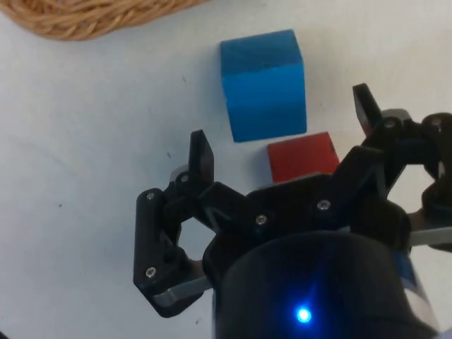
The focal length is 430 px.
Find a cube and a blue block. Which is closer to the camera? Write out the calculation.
Cube: pixel (300, 157), depth ≈ 32.4 cm
Blue block: pixel (263, 70), depth ≈ 24.7 cm
Compare the depths: 24.7 < 32.4
Closer to the camera: blue block
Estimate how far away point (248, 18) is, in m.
0.278
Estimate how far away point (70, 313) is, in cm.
49.0
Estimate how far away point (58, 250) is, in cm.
41.9
